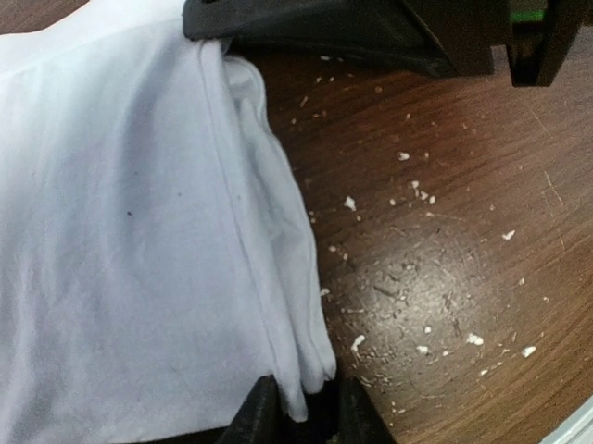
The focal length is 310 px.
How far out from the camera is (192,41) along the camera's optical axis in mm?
85

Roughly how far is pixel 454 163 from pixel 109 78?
0.407 feet

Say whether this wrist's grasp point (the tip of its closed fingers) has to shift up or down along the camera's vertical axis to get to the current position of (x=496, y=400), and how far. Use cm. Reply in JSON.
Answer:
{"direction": "down", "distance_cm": 2.1}

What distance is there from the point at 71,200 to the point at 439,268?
0.422ft

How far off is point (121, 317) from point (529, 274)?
0.497 ft

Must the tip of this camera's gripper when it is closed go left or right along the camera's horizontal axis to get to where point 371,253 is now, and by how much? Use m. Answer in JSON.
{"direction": "right", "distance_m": 0.020}

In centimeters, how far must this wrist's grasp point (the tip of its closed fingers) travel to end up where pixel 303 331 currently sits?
2.3

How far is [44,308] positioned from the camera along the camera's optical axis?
0.279ft

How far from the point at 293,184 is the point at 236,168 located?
1.8cm

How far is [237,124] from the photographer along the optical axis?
8.6cm

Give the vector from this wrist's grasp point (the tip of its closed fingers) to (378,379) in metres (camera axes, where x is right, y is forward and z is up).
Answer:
(0.025, 0.006, 0.000)

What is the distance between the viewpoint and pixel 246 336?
9.0cm

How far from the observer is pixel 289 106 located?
95 millimetres

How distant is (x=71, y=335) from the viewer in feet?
0.28

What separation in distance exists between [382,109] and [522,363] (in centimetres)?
11.8

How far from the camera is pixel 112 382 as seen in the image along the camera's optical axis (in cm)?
8.9

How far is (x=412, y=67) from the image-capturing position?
64 mm

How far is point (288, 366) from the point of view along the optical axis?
85mm

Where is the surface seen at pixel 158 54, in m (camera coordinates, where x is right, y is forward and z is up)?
(-0.049, 0.085, 0.059)

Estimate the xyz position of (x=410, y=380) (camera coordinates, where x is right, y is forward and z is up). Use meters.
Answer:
(0.038, 0.100, -0.054)

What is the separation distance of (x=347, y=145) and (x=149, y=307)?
0.08 metres

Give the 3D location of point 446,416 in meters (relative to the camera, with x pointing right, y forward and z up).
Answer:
(0.057, 0.102, -0.075)
